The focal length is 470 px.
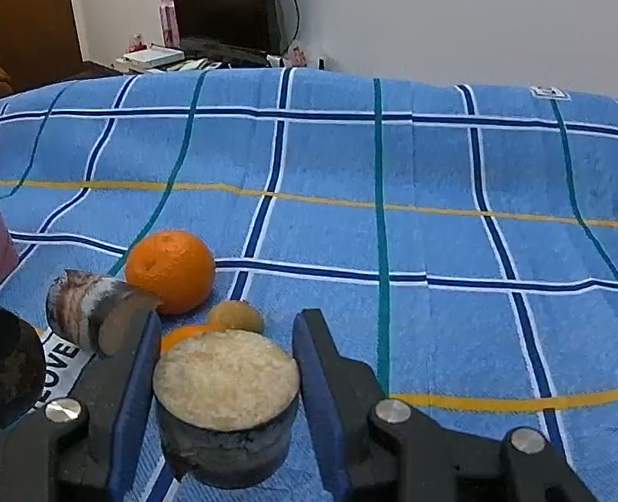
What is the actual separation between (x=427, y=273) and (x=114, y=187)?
0.24 m

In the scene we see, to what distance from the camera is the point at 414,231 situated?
29.2 centimetres

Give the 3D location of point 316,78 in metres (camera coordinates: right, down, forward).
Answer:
(0.010, -0.143, 0.370)

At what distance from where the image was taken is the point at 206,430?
97 millimetres

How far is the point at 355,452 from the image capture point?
0.256 ft

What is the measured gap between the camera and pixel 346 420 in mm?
83

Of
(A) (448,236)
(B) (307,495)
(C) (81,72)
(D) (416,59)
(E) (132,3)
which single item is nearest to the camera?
(B) (307,495)

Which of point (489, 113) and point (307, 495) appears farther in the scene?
point (489, 113)

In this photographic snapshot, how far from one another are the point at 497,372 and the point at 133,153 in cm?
31.5

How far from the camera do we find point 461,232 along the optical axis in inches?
11.38

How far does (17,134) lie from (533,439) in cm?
47.7

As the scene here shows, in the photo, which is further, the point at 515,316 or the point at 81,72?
the point at 81,72

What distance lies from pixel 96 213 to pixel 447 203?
0.836 feet

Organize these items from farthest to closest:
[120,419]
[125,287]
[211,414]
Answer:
1. [125,287]
2. [211,414]
3. [120,419]

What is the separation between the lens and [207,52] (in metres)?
2.01

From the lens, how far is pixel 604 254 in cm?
26.4

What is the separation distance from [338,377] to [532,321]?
6.55 inches

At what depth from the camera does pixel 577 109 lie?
1.069 feet

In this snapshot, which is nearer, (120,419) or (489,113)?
(120,419)

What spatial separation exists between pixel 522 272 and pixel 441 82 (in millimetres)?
1277

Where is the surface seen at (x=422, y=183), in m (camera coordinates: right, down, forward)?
(0.085, -0.048, 0.332)

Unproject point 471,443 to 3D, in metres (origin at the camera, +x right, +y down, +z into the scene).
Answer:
(0.033, 0.037, 0.081)

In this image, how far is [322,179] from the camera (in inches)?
13.46
